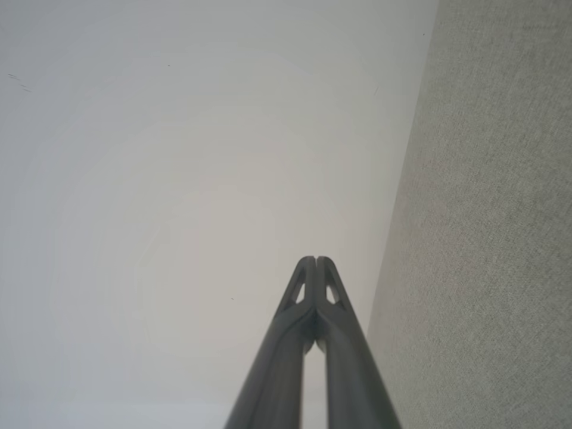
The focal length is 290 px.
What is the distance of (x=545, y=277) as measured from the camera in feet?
0.452

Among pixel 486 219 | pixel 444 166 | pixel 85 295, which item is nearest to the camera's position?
pixel 486 219

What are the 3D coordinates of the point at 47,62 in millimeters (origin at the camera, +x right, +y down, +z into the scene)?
(-371, -237, 477)

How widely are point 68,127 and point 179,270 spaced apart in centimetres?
33.6

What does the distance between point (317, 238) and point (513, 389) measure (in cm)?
48.1

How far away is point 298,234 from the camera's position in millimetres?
629

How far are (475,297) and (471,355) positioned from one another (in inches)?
1.72

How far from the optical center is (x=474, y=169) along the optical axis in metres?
0.198

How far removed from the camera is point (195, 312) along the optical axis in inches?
28.67

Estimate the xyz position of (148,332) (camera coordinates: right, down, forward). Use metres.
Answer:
(-0.337, 0.292, 0.757)

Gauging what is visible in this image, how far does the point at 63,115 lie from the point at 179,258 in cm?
32.8

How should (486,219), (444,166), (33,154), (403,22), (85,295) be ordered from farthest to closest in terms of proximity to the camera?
1. (85,295)
2. (33,154)
3. (403,22)
4. (444,166)
5. (486,219)

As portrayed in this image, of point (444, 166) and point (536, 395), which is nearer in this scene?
point (536, 395)

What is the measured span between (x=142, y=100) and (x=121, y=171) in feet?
0.458

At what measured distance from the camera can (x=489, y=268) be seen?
0.595ft

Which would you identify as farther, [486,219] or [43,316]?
[43,316]

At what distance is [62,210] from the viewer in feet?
1.964

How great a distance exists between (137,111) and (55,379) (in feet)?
2.597

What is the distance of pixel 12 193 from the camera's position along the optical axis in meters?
0.582

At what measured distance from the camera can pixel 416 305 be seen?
0.301 meters

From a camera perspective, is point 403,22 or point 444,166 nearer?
point 444,166

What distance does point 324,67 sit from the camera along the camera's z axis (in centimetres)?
47.2

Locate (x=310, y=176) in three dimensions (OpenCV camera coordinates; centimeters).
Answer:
(4.8, -7.3, 56.5)
